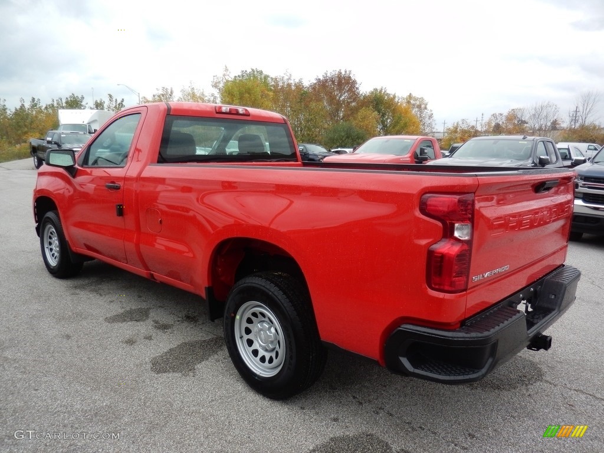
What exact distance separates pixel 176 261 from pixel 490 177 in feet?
7.78

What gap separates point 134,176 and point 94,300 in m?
1.68

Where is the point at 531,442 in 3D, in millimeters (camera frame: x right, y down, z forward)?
(1304, 1227, 2576)

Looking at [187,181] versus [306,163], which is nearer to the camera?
[187,181]

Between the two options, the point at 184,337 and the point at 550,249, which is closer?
the point at 550,249

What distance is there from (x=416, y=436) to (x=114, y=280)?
13.2 ft

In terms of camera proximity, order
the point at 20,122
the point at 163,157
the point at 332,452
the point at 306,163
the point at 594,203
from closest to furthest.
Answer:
the point at 332,452 < the point at 163,157 < the point at 306,163 < the point at 594,203 < the point at 20,122

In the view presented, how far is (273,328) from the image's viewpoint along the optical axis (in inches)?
115

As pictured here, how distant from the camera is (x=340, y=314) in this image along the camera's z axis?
96.8 inches

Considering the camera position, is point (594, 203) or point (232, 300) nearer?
point (232, 300)

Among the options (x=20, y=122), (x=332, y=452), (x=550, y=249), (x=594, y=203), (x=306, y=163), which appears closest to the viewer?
(x=332, y=452)

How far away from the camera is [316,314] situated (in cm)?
259

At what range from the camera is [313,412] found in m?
2.82

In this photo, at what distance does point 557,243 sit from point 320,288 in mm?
1736

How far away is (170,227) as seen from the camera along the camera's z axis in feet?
11.5

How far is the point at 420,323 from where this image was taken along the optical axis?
7.16 ft

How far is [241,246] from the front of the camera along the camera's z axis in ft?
10.8

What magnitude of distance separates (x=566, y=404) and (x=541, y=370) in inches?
17.9

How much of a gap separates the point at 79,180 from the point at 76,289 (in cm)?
129

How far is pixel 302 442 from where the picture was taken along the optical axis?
2.54 metres

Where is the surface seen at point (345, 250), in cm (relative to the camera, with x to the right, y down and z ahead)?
(23, 13, 236)

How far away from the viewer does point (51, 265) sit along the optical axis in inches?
214

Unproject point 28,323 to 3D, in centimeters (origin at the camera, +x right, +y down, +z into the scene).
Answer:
(-246, 87, 407)
